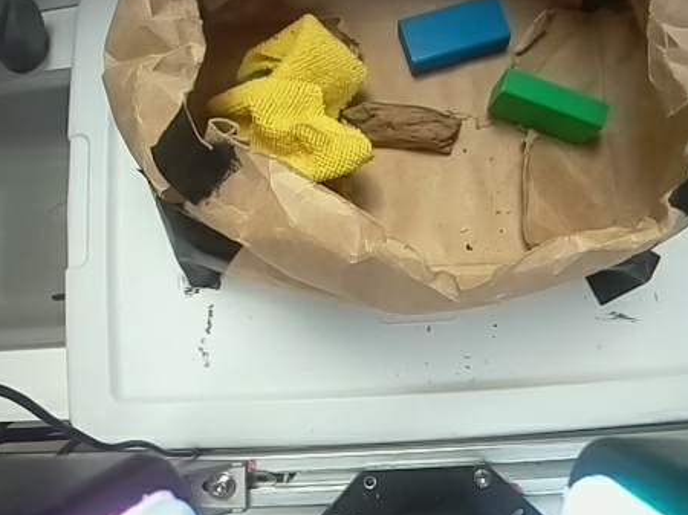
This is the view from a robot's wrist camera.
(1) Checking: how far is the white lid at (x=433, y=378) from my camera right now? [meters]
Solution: 0.275 metres
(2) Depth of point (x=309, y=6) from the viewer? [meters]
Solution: 0.316 metres
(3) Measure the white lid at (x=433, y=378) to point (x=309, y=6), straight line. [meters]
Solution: 0.234 metres
